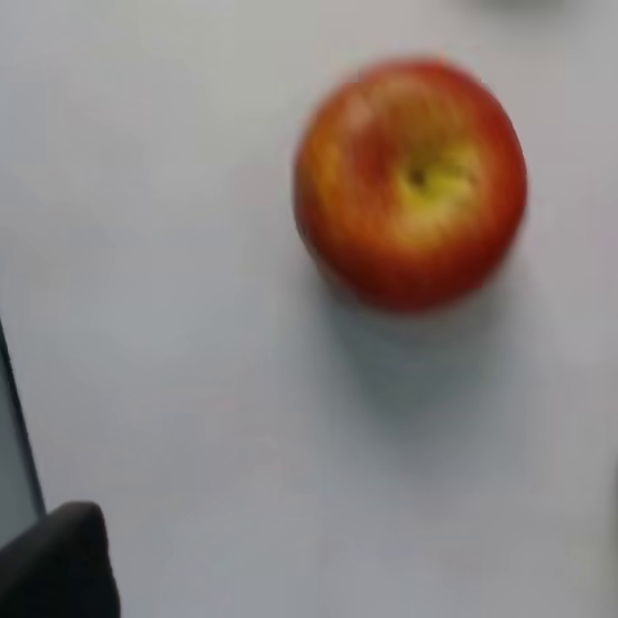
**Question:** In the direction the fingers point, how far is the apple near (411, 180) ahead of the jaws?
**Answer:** 15 cm

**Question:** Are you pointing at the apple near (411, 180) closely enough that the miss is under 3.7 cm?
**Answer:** Yes

